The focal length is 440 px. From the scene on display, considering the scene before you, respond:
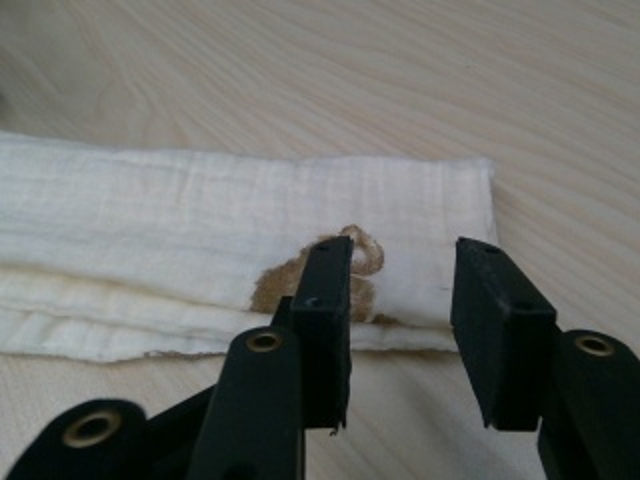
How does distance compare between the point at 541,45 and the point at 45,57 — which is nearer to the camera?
the point at 541,45

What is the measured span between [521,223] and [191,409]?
0.460 feet

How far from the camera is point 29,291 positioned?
6.33 inches

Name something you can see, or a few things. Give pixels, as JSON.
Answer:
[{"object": "brown stain", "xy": [281, 287]}]

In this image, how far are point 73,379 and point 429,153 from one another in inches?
6.13

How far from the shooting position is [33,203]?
0.178 metres

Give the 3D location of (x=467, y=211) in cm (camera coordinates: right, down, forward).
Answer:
(5.5, -1.1, 15.7)

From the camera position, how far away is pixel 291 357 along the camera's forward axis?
6.6cm

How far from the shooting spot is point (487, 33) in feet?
0.766

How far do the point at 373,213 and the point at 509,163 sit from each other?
6.7cm

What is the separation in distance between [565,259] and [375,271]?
0.071 m

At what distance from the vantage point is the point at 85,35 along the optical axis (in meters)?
0.263

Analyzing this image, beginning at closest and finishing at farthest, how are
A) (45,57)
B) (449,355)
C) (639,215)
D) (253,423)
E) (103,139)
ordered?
(253,423)
(449,355)
(639,215)
(103,139)
(45,57)

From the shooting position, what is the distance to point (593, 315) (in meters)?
0.138

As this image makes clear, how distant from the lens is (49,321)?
15.7cm

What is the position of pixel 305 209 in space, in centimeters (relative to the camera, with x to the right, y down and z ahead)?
(-0.5, -1.2, 16.7)

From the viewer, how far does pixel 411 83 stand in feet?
0.704

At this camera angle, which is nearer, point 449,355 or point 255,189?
point 449,355
